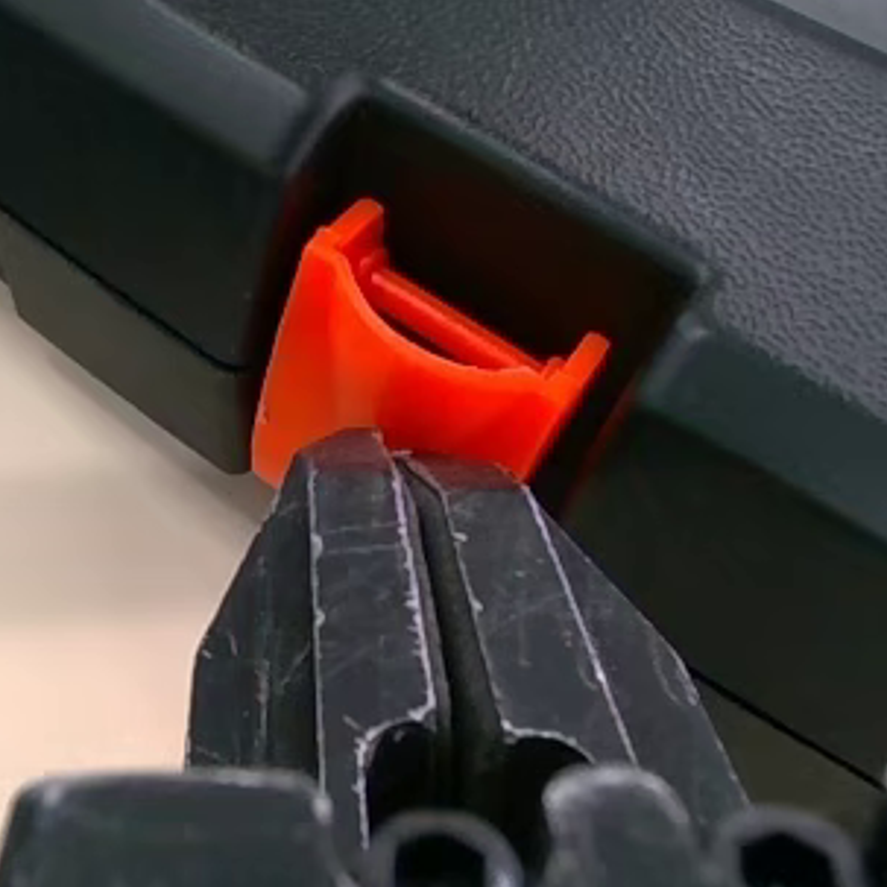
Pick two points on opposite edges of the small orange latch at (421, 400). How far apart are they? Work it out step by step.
True size: about 2.9 cm
Edge pixels: (280, 317), (537, 468)
Size in pixels = sqrt((537 - 280)^2 + (468 - 317)^2) = 298 px
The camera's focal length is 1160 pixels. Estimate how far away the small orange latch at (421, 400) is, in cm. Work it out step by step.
Depth = focal length * true size / size in pixels = 1160 * 2.9 / 298 = 11.3 cm
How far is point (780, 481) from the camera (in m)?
0.097
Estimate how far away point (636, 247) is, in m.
0.102
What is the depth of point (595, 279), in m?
0.105
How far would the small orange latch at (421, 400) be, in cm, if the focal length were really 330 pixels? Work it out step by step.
Depth = focal length * true size / size in pixels = 330 * 2.9 / 298 = 3.2 cm
